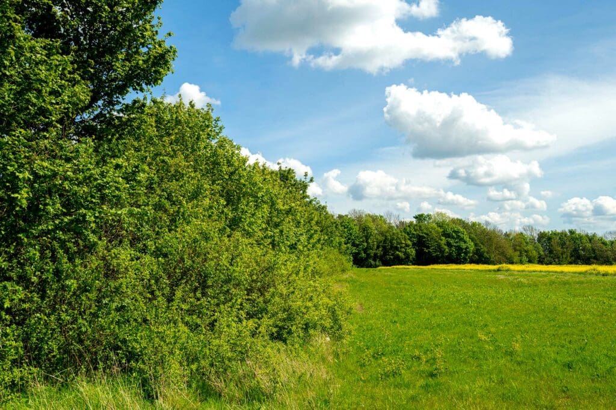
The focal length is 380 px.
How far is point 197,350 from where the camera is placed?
11.5 m

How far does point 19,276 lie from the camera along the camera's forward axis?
33.6 ft

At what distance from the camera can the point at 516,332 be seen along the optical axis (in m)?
21.1

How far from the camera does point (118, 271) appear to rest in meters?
11.8

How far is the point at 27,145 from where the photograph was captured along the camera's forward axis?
1064cm

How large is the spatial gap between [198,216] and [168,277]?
4.70m

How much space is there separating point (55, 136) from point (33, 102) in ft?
3.50

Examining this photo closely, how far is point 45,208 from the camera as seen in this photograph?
10.2m

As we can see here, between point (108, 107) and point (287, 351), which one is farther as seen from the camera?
point (108, 107)

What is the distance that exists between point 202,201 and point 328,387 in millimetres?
10858

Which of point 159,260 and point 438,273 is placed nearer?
point 159,260

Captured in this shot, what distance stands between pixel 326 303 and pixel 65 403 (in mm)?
10416

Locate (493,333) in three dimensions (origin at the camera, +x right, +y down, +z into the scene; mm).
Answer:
(10452, 7233, 21203)

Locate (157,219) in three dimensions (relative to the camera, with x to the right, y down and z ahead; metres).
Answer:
(-6.48, 0.61, 16.19)

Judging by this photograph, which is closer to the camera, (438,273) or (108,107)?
(108,107)

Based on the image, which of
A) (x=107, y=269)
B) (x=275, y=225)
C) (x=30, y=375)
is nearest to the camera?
(x=30, y=375)

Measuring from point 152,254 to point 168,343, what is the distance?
12.0ft

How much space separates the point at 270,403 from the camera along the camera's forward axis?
10.4 metres

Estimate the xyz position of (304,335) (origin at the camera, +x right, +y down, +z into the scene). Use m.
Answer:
(-0.16, 5.46, 15.71)

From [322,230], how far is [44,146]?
43167 mm

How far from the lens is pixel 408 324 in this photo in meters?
24.5

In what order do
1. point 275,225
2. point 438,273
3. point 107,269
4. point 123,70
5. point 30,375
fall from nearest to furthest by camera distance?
point 30,375 < point 107,269 < point 123,70 < point 275,225 < point 438,273

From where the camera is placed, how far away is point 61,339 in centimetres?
1028
